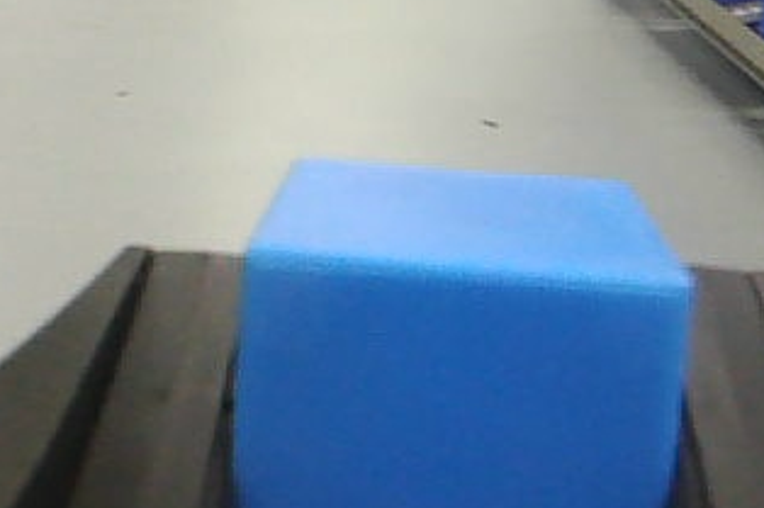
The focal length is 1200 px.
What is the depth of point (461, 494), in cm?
9.8
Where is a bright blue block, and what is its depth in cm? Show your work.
Pixel: (463, 341)
Edge pixels: (237, 411), (674, 438)
Apparent size = √((674 - 237)² + (438 - 411)²) = 438 px
Real size ≈ 3.5 cm
Distance from the camera = focal length × real size / apparent size = 1200 × 3.5 / 438 = 9.6 cm
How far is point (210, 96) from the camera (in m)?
2.387
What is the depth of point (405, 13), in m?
2.865
